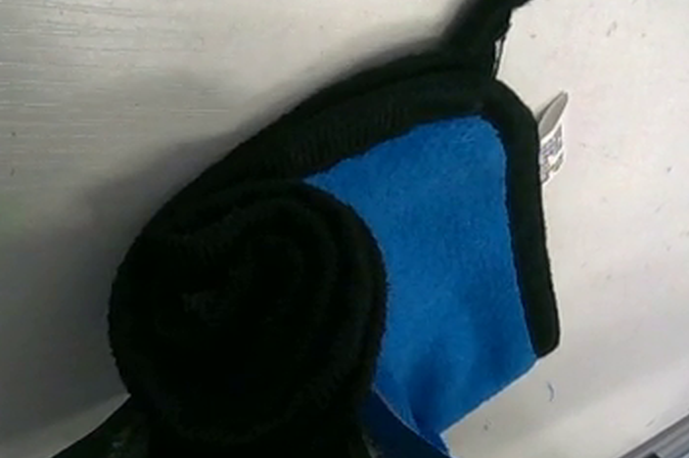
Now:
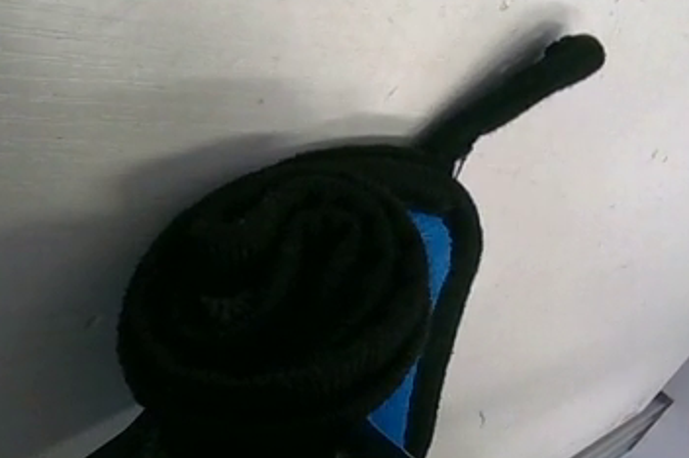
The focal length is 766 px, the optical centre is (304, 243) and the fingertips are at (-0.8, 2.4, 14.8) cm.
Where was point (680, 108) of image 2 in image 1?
out of view
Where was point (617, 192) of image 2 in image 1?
[671, 155]
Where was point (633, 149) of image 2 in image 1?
[683, 110]
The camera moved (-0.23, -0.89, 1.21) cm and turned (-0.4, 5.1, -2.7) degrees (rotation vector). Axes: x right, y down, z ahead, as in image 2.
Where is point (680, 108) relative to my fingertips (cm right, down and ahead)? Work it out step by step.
Match in image 1: out of view, so can't triangulate
Depth ≈ 24.3 cm
Right of the camera = (x − centre x) × depth ÷ focal length = (680 − 304) × 24.3 ÷ 766 = 11.9 cm
Down from the camera = (y − centre y) × depth ÷ focal length = (108 − 243) × 24.3 ÷ 766 = -4.3 cm
From the fingertips = (right, down, depth) − fingertips = (11.9, -4.3, 24.3) − (-0.8, 2.4, 14.8) = (12.7, -6.7, 9.5) cm
Is that point where the fingertips would close? no
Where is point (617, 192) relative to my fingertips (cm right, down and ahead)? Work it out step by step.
Match in image 1: (671, 155)
Lens distortion: small
With the camera's turn undone = (671, 155) rotated by (0.4, -5.1, 2.7) degrees = (594, 168)
Parallax in y = 168 − 192 = -24 px
Pixels from centre = 168 − 243 = -75 px
Depth = (focal length × move down − pixels from centre × move ahead) ÷ parallax = (766 × (-0.89) − (-75) × 1.21) ÷ (-24) = (-681.74 − (-90.75)) ÷ (-24) = -590.99 ÷ (-24) = 24.6 cm
Right of the camera = (x − centre x) × depth ÷ focal length = (617 − 304) × 24.6 ÷ 766 = 10.1 cm
Down from the camera = (y − centre y) × depth ÷ focal length = (192 − 243) × 24.6 ÷ 766 = -1.6 cm
From the fingertips = (right, down, depth) − fingertips = (10.1, -1.6, 24.6) − (-0.8, 2.4, 14.8) = (10.9, -4.0, 9.8) cm
Is that point where the fingertips would close? no
